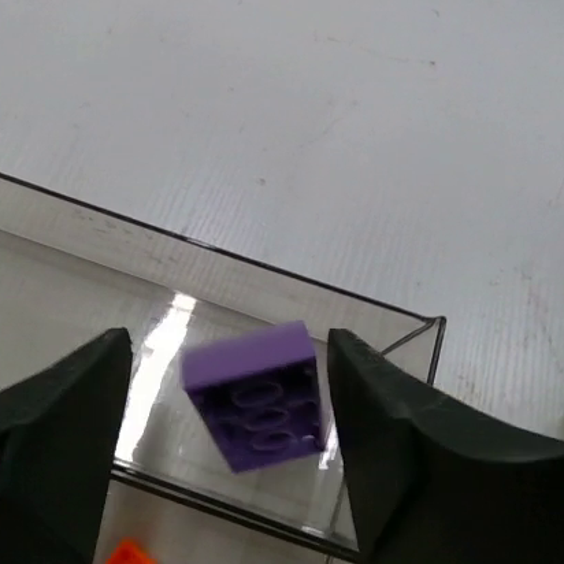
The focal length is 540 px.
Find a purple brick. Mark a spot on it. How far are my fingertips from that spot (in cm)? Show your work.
Where the fingertips would meet: pixel (225, 339), depth: about 14.9 cm
Purple brick: pixel (249, 383), depth: about 12.4 cm
Ahead = object depth - fingertip depth = 12.4 - 14.9 = -2.5 cm
Right of the fingertips: about 0.7 cm
Down from the fingertips: about 0.8 cm
Total distance = sqrt(ahead^2 + right^2 + down^2) = sqrt((-2.5)^2 + 0.7^2 + 0.8^2) = 2.7 cm
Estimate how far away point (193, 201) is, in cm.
25.2
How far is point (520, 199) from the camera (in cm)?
27.0
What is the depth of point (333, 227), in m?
0.255
